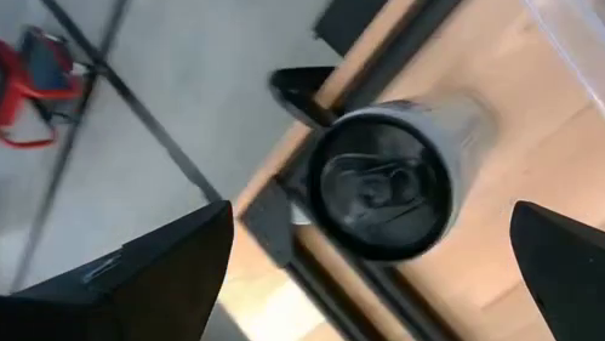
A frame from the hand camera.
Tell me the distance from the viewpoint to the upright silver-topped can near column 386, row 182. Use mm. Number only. 135
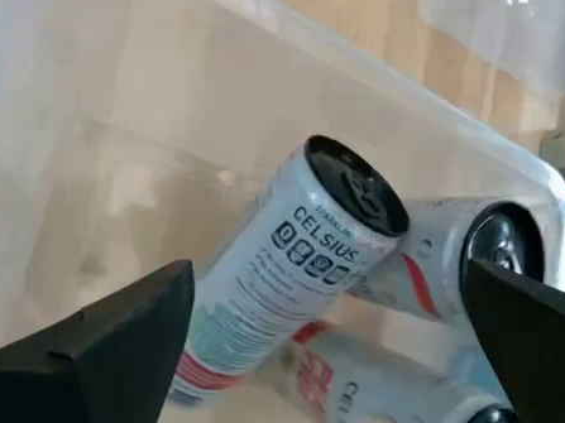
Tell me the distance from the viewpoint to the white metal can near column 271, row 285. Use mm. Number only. 172
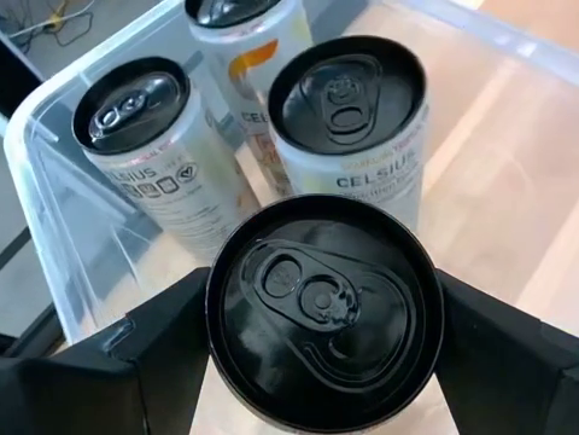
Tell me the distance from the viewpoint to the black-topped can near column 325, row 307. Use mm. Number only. 88
